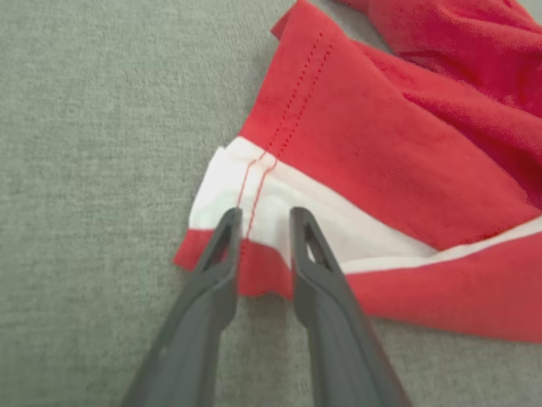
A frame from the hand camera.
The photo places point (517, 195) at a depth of 13.5 cm.
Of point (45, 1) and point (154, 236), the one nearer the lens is point (154, 236).
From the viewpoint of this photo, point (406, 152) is 12.1 cm away.
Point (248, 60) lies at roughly 15.0 cm from the camera.
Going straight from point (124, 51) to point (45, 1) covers 4.3 cm.
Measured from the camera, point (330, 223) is 11.3 cm away.
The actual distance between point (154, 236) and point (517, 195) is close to 12.9 cm.
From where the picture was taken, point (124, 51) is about 13.4 cm away.
